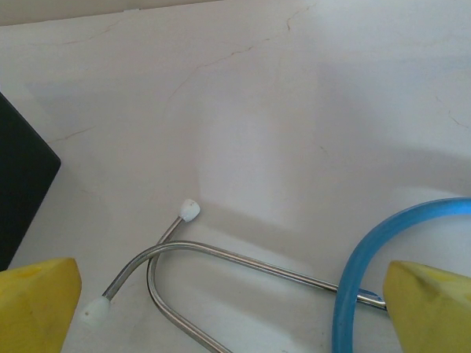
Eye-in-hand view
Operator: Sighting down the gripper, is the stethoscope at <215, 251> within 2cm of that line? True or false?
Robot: false
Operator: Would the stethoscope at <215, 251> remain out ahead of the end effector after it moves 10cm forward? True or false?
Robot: false
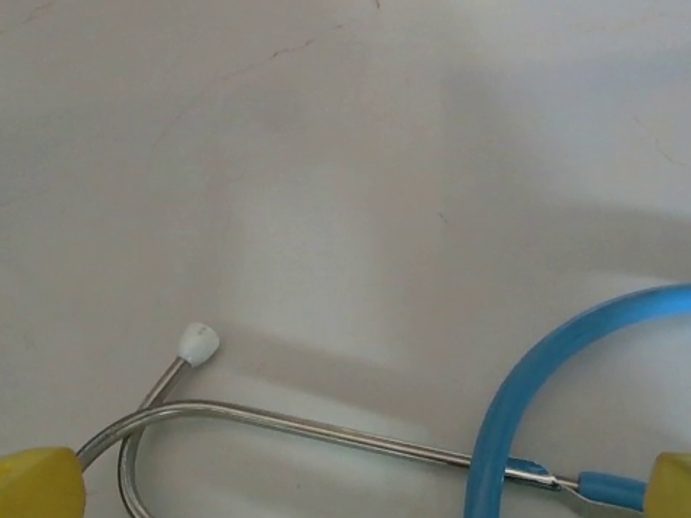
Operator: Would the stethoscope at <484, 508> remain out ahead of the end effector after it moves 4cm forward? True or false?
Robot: false
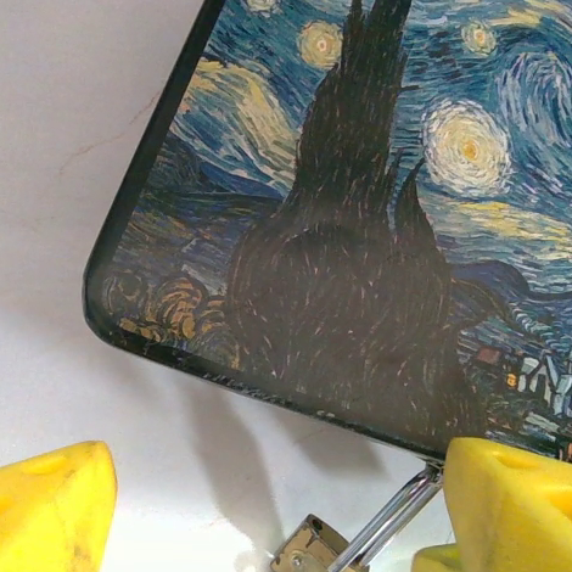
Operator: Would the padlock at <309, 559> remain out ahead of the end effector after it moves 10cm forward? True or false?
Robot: false
